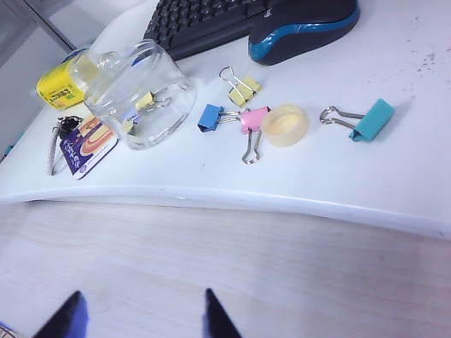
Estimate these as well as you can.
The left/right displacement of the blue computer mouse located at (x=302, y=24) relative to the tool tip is 10.1 centimetres to the right.
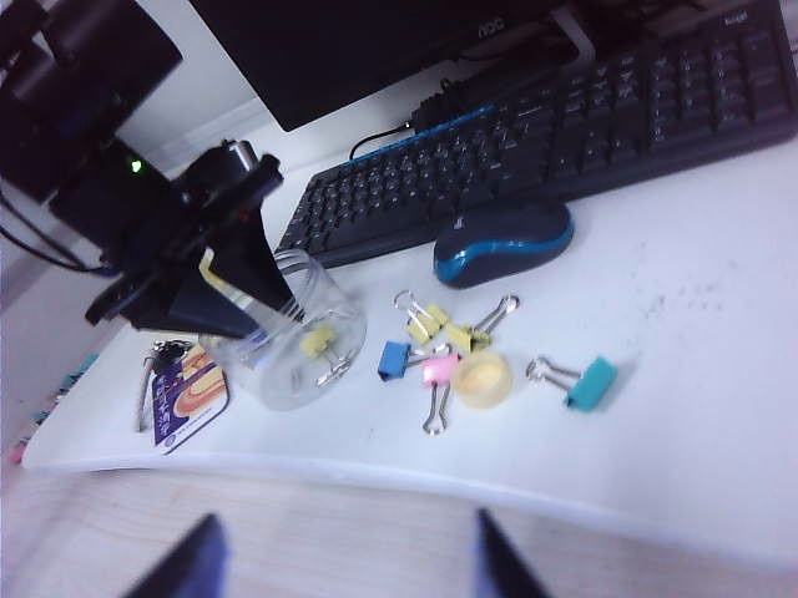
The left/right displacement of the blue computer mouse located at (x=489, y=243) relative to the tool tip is 5.6 centimetres to the right.
